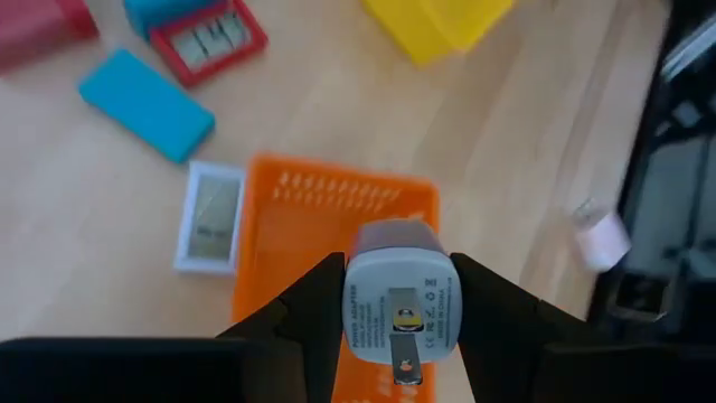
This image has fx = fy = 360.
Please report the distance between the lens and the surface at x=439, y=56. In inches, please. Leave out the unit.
10.8
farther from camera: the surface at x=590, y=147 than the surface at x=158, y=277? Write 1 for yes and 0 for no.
1
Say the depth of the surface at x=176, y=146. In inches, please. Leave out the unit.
8.2
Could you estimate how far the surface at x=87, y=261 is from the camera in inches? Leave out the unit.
7.7
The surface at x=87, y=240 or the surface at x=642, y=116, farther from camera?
surface at x=642, y=116
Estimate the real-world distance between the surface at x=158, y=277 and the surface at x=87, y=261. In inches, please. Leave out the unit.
1.4
